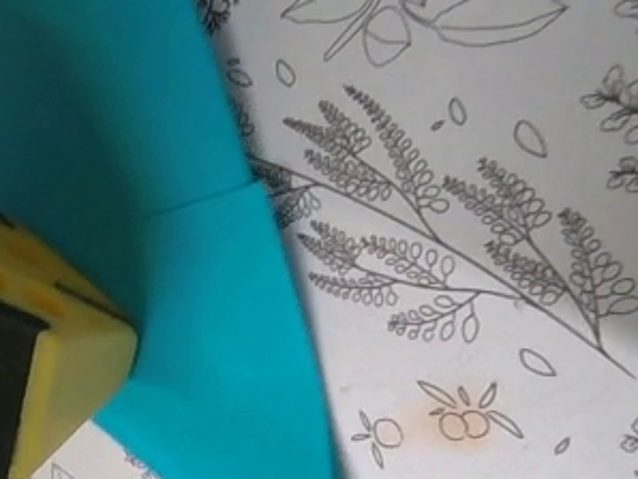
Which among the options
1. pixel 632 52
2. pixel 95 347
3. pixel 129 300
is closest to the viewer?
pixel 632 52

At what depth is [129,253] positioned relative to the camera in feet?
0.600

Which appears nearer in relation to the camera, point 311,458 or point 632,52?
point 632,52

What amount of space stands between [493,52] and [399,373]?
5.8 cm

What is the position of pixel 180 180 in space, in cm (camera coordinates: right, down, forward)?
(-2.9, -1.2, 17.4)

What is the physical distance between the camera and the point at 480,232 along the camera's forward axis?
0.150 metres

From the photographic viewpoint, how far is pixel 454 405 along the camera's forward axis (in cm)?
15.3

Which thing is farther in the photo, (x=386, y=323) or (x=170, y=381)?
(x=170, y=381)

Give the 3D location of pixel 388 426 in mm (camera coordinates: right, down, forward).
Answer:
(13, 35, 159)

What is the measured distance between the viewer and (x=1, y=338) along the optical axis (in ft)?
0.462

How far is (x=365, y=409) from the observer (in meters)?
0.161

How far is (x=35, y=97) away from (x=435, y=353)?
0.361 feet

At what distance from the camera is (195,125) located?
6.72 inches

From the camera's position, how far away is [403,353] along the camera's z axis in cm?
15.7

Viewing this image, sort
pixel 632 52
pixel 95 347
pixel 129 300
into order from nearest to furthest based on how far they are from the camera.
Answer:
1. pixel 632 52
2. pixel 95 347
3. pixel 129 300

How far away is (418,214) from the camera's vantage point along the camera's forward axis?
0.155 m

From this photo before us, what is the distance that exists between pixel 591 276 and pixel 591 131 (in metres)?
0.023

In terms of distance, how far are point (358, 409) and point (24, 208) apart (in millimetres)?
96

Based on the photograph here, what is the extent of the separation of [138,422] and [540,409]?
8.8 centimetres

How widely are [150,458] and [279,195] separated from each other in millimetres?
68

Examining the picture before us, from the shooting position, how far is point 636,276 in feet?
0.457

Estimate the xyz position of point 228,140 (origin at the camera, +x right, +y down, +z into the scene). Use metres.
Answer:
(-0.018, -0.019, 0.167)

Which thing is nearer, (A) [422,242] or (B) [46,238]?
(A) [422,242]
